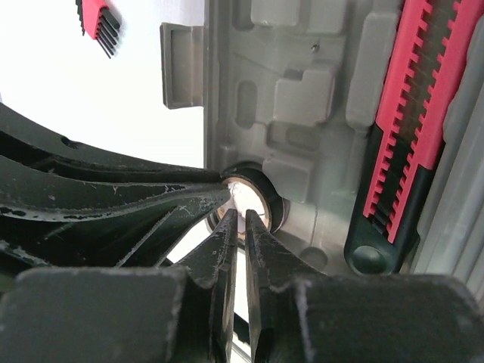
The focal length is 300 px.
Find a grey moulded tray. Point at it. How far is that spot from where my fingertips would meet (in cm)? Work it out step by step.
Where the fingertips would meet: pixel (240, 214), depth ≈ 14.9 cm
Grey moulded tray: pixel (284, 75), depth ≈ 14.1 cm
Ahead = object depth - fingertip depth = 14.1 - 14.9 = -0.8 cm
Right of the fingertips ≈ 2.1 cm
Down from the fingertips ≈ -6.7 cm
Total distance = sqrt(ahead^2 + right^2 + down^2) = sqrt((-0.8)^2 + 2.1^2 + (-6.7)^2) = 7.1 cm
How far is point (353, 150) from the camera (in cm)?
13.4
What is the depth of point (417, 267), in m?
0.115
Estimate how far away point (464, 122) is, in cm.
9.5
